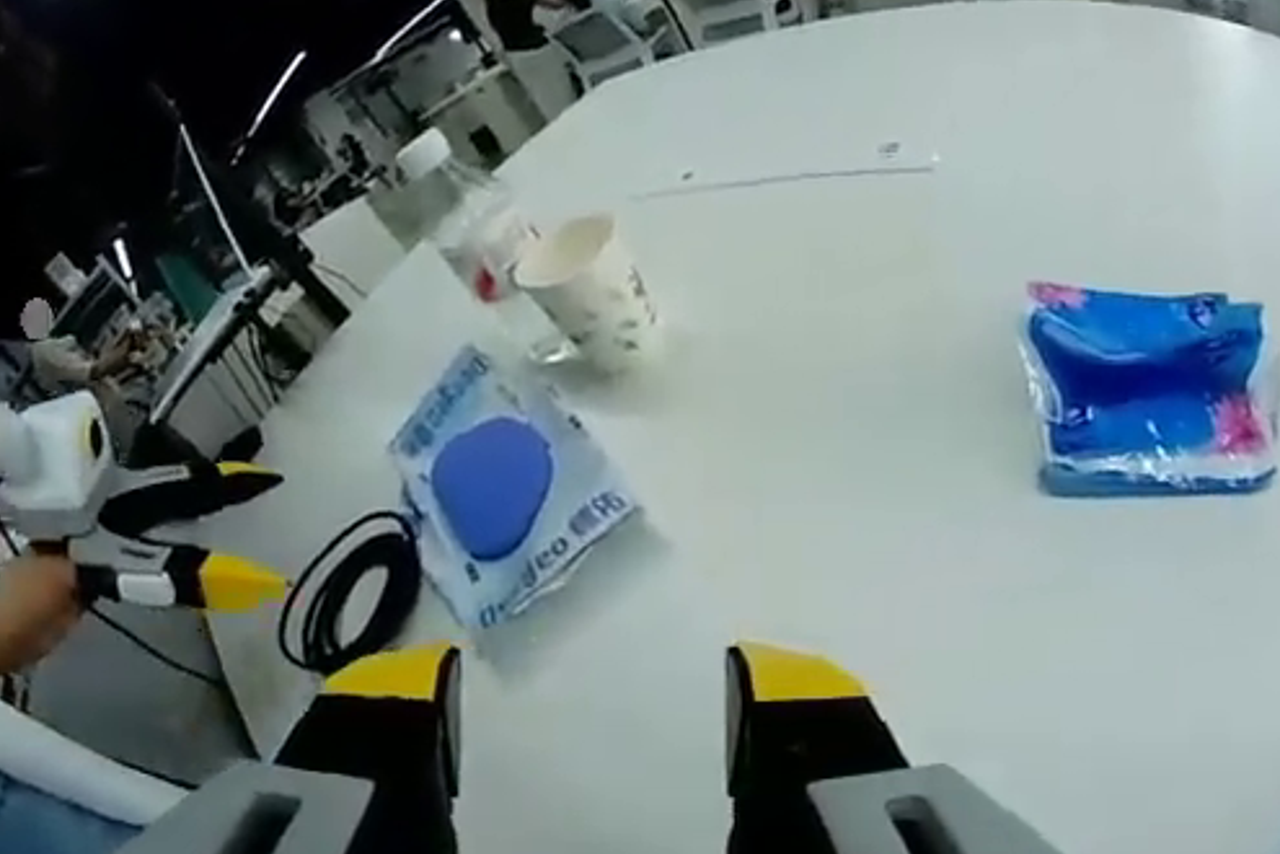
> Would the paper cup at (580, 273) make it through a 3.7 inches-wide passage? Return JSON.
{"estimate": true}
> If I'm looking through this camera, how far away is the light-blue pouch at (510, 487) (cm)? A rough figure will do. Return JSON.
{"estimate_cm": 30}
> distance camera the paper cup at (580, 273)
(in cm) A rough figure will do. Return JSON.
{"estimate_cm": 28}
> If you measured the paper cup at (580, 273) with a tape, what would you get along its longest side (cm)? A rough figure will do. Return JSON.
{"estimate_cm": 10}
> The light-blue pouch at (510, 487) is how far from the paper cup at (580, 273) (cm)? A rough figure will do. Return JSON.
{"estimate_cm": 12}
